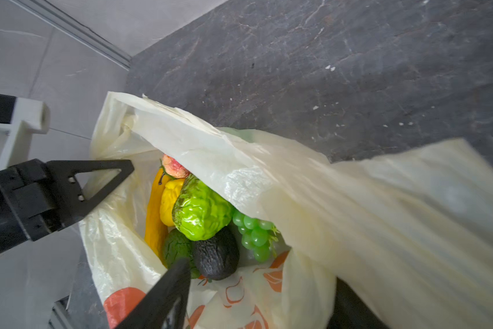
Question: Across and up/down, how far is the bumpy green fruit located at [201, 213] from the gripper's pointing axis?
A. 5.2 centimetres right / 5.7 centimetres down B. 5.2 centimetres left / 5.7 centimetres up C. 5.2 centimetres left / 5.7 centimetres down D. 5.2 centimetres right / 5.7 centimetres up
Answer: C. 5.2 centimetres left / 5.7 centimetres down

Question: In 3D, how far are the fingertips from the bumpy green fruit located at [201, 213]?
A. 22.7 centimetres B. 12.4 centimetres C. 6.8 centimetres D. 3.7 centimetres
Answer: B. 12.4 centimetres

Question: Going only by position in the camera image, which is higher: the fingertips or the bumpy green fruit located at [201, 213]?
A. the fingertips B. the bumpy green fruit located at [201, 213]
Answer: B. the bumpy green fruit located at [201, 213]

